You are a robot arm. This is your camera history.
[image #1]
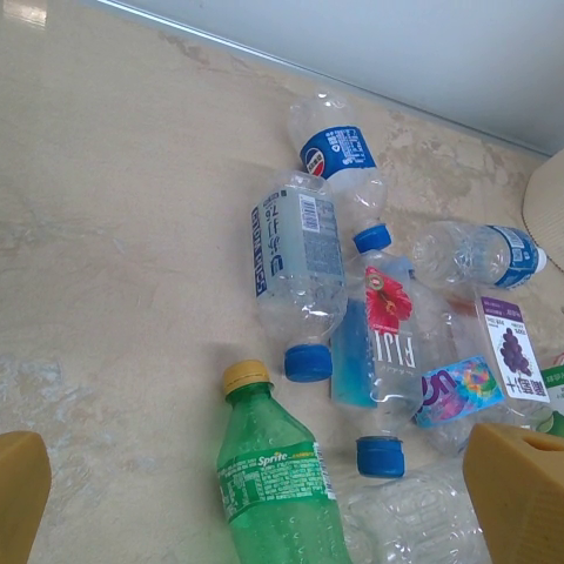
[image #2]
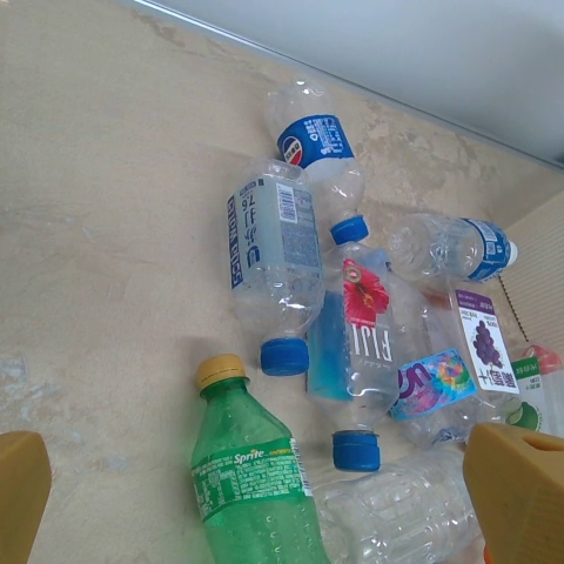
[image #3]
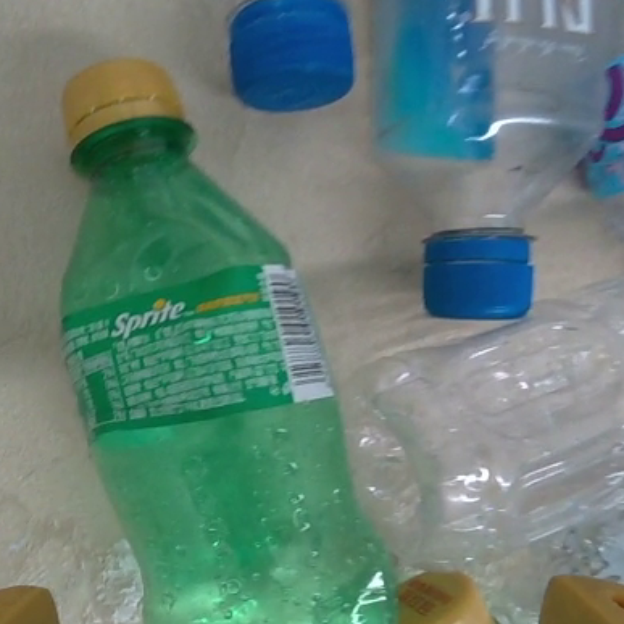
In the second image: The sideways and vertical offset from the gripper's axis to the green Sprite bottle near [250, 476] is 0.0 inches left and 4.8 inches down.
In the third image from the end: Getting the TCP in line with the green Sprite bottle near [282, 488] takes 0.7 inches right and 5.2 inches down.
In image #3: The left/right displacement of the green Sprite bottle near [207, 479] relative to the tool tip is 0.7 inches left.
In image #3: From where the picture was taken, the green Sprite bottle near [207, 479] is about 5.2 inches away.
